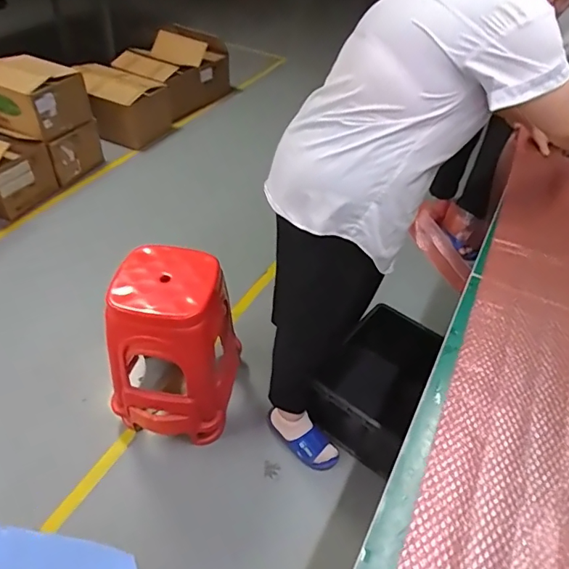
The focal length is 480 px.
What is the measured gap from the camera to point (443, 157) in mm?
1006

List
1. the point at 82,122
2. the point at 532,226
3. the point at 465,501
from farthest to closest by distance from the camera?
the point at 82,122
the point at 532,226
the point at 465,501

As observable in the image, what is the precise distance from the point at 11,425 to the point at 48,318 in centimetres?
41.0

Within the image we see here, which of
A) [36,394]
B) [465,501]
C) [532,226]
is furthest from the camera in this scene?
[36,394]

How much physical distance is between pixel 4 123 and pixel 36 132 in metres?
0.158

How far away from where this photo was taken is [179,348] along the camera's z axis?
49.93 inches

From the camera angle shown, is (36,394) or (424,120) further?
(36,394)

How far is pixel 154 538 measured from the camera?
145.6cm

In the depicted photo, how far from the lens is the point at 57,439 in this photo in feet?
5.489

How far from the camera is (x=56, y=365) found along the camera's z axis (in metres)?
1.698

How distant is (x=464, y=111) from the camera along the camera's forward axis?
3.088 feet

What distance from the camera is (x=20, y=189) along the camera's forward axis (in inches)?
86.74

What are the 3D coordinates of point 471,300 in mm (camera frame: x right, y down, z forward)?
(360, 30, 918)

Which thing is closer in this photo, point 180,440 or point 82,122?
point 180,440

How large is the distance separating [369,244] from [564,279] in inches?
15.49

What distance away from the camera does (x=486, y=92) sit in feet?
2.938

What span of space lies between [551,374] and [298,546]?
100.2 centimetres

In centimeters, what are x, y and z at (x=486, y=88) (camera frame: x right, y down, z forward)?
(37.9, -36.8, 89.3)

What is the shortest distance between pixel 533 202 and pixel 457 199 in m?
1.092

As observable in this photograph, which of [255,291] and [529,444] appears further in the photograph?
[255,291]

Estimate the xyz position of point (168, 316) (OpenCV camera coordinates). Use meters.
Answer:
(-0.292, 0.081, 1.194)

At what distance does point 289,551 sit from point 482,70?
1378 millimetres

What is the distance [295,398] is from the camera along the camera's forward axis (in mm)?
1439
